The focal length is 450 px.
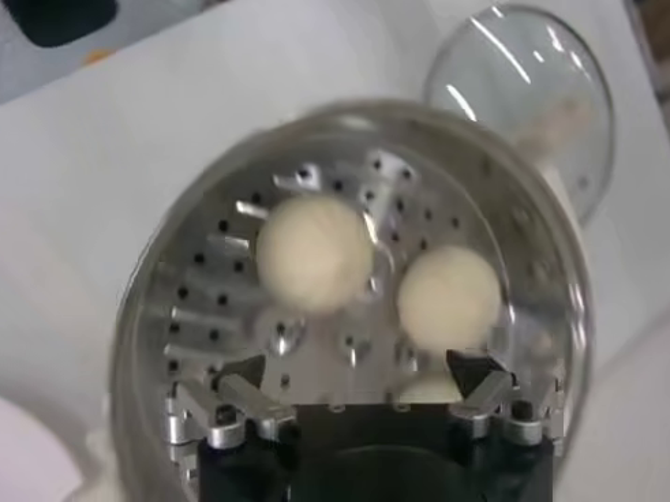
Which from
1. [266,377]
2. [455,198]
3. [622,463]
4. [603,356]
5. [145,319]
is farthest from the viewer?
[603,356]

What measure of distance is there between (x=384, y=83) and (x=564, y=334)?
313 mm

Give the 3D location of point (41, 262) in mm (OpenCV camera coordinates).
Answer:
(-248, 10, 379)

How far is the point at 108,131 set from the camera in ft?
1.295

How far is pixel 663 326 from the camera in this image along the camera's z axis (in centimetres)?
62.5

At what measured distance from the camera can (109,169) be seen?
396mm

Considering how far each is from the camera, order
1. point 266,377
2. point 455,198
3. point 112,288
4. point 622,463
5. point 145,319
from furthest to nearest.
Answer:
point 622,463
point 112,288
point 455,198
point 266,377
point 145,319

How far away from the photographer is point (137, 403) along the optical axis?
26.1cm

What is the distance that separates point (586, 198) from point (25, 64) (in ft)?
3.091

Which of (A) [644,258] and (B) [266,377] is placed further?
(A) [644,258]

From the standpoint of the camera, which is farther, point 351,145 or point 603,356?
point 603,356

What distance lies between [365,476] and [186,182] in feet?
1.146

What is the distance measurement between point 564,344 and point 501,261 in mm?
76

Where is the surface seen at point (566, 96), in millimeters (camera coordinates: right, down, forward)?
(291, -194, 562)

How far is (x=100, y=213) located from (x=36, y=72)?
60.1 cm

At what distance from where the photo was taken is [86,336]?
1.286 ft

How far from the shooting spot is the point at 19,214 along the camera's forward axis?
0.373m

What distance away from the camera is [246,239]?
28.7 centimetres

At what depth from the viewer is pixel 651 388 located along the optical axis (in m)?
0.552

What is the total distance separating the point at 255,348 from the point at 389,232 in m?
0.122

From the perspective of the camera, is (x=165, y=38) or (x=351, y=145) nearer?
(x=351, y=145)

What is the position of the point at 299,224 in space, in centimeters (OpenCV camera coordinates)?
(-2.1, -1.5, 26.1)

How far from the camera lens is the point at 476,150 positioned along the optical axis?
0.277 m
